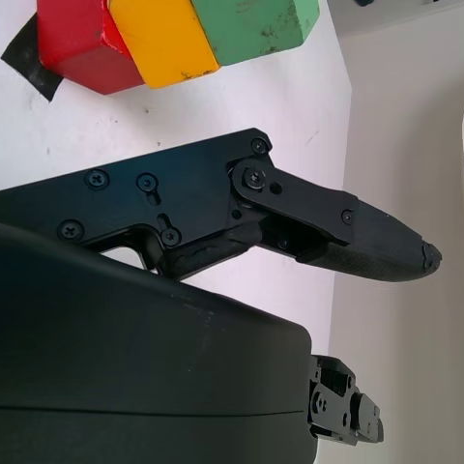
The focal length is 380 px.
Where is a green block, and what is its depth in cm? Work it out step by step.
Pixel: (245, 29)
Edges: (206, 32), (308, 32)
Size in the image = 308 - 206 = 102 px
Physical size: about 5.1 cm
Distance = focal length * physical size / size in the image = 380 * 5.1 / 102 = 19.0 cm
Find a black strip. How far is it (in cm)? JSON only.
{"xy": [20, 55], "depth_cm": 20.1}
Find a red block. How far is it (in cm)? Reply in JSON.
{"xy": [81, 43], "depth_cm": 19.6}
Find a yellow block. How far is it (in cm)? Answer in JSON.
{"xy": [162, 34], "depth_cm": 19.3}
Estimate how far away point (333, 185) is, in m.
0.81
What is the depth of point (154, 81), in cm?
21.2
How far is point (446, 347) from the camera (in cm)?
61.7
